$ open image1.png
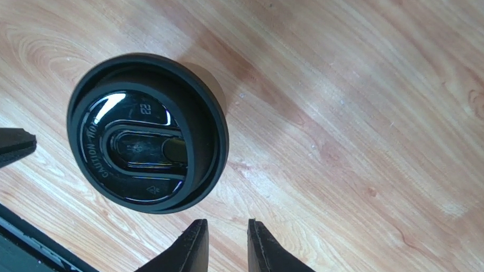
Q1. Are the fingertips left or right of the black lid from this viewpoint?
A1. Right

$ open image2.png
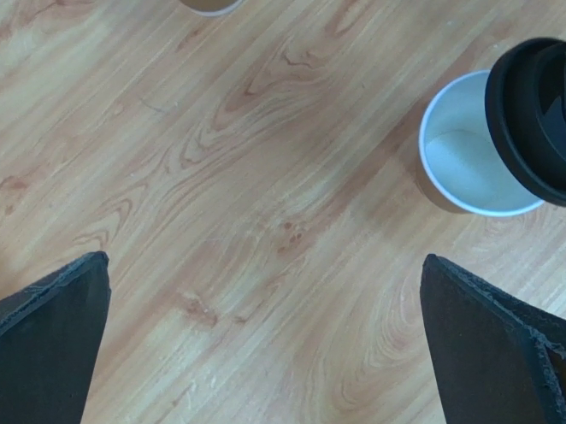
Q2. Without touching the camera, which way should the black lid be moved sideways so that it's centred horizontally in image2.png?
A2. Left

